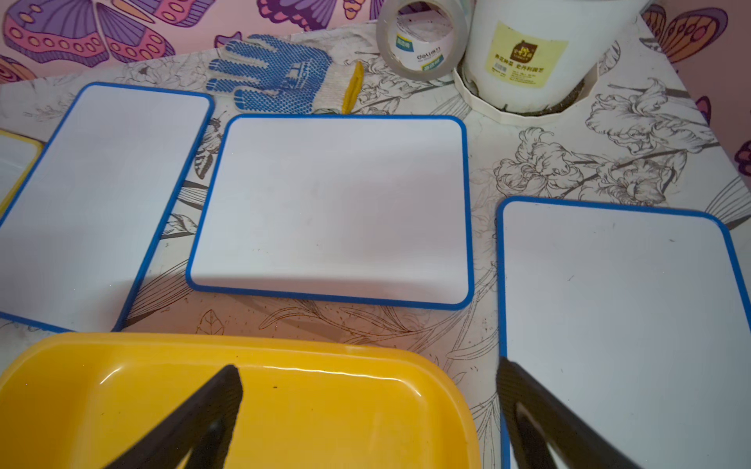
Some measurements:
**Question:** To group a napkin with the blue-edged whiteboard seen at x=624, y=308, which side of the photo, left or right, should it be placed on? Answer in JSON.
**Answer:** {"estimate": "right"}

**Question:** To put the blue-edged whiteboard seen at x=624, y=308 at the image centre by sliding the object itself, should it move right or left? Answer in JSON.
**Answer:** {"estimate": "left"}

